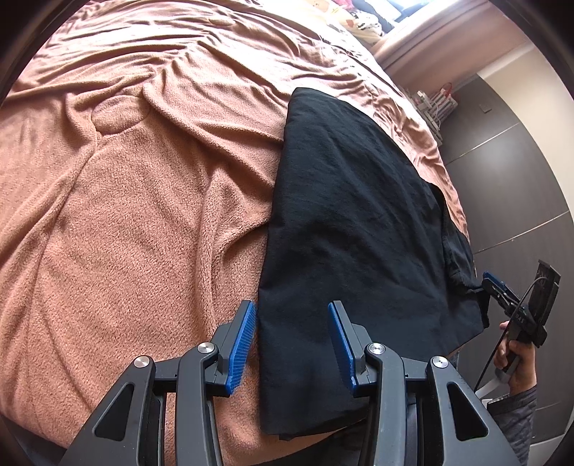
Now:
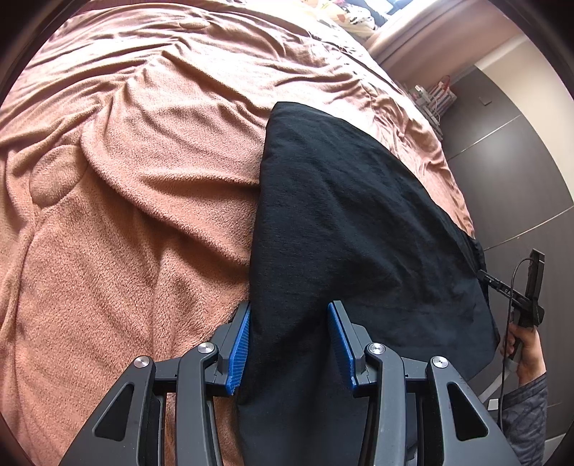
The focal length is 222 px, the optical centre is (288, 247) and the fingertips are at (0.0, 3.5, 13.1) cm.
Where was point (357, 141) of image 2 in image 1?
[356, 117]
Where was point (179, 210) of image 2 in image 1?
[228, 145]
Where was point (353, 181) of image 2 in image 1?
[353, 142]
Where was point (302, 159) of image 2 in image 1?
[315, 124]
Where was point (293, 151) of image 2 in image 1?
[309, 118]
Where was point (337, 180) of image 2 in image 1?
[341, 140]
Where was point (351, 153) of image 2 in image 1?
[351, 124]
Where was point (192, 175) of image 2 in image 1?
[237, 127]
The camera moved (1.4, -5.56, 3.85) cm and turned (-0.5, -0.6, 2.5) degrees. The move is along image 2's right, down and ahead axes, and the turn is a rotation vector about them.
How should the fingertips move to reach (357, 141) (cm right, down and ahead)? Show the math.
Match in image 1: (356, 117)
Lens distortion: too large to triangulate
Estimated depth: about 16.7 cm
Right of the camera: about 5.9 cm
Down from the camera: about -9.1 cm
Offset = (right, down, depth) - fingertips = (5.9, -9.1, 16.7) - (0.0, 3.5, 13.1) = (5.9, -12.6, 3.6) cm
Between the fingers? no
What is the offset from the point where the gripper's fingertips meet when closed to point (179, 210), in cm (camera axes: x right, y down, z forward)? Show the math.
Match in image 1: (228, 145)
Lens distortion: too large to triangulate
Estimated depth: about 11.2 cm
Right of the camera: about -6.1 cm
Down from the camera: about -2.1 cm
Offset = (right, down, depth) - fingertips = (-6.1, -2.1, 11.2) - (0.0, 3.5, 13.1) = (-6.1, -5.6, -1.9) cm
Between the fingers? no
